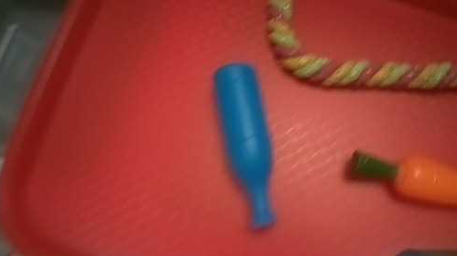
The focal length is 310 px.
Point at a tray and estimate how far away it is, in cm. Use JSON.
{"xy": [120, 126], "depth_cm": 23.6}
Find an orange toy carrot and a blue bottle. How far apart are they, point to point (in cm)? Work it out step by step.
Orange toy carrot: pixel (445, 182), depth ~ 20.8 cm
Blue bottle: pixel (242, 132), depth ~ 19.8 cm
Offset across the image ~ 14.3 cm
Depth offset = 20.8 - 19.8 = 1.0 cm
Distance = sqrt(offset across the image**2 + depth offset**2) = sqrt(14.3**2 + 1.0**2) = 14.3 cm
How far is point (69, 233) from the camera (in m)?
0.226
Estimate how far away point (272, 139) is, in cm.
23.0
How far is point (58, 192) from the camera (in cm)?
23.1
